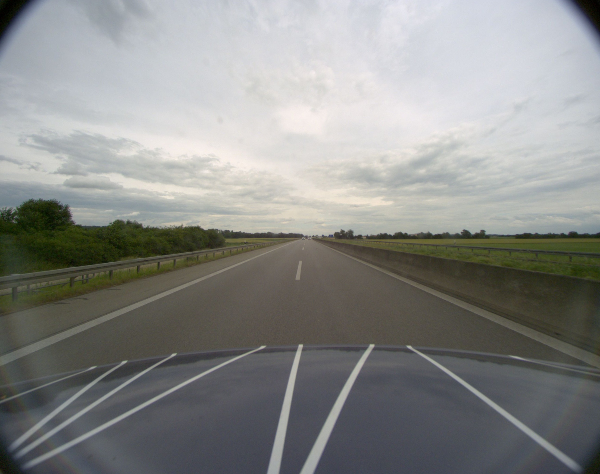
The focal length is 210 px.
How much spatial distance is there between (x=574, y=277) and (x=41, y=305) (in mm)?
11716

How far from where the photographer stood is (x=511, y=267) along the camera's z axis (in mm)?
5156

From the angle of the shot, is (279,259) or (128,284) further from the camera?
(279,259)

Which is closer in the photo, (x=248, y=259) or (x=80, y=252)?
(x=248, y=259)

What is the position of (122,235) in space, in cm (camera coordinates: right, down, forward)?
(-2616, -55, 3080)

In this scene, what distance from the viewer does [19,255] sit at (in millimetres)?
21547

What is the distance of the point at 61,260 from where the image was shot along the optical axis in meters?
23.7

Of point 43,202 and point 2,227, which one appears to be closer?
point 2,227

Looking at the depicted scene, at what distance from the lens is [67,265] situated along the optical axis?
2418 centimetres

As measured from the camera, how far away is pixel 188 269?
454 inches

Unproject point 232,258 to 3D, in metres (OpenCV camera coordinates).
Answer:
(-5.64, 1.58, 17.36)

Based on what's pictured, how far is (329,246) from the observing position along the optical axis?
31912 millimetres

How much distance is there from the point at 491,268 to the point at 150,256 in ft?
145

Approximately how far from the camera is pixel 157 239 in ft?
127

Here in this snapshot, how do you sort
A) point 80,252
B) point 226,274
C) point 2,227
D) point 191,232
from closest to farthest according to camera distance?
point 226,274 < point 80,252 < point 2,227 < point 191,232

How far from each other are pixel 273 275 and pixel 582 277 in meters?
8.43

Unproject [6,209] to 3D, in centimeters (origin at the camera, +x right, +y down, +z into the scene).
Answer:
(-5185, -532, 3710)

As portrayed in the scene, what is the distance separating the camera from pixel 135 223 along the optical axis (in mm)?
62568

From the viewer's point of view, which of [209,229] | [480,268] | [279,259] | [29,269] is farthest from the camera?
[209,229]

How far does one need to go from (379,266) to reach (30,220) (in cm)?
5142

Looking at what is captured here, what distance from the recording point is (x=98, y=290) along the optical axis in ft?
22.3

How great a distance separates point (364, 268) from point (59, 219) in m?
51.9

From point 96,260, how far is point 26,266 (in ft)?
19.5
